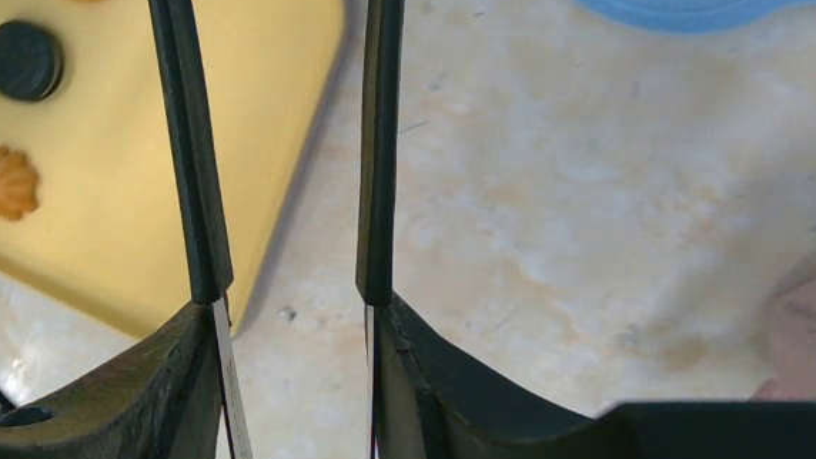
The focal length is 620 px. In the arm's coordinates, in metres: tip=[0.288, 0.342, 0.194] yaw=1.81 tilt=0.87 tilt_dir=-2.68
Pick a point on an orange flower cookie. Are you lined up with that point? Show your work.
Orange flower cookie: pixel (7, 178)
Where the gripper would land, going straight down: (389, 240)
Gap right in the picture ≈ -0.217 m
Gap up in the picture ≈ 0.031 m
Picture right, in the arm's axes = (cos(yaw), sin(yaw)) = (cos(1.81), sin(1.81)) = (-0.237, 0.972)
Picture up, in the arm's axes = (-sin(yaw), cos(yaw)) = (-0.972, -0.237)
Move = gap right * picture right + gap up * picture up = -0.217 * (-0.237, 0.972) + 0.031 * (-0.972, -0.237) = (0.021, -0.218) m
Goal = tip + move = (0.288, 0.342) + (0.021, -0.218) = (0.309, 0.124) m
Distance to move = sqrt(0.021^2 + (-0.218)^2) = 0.219 m
Lined up (within 0.02 m)? 0.219 >= 0.02, so no
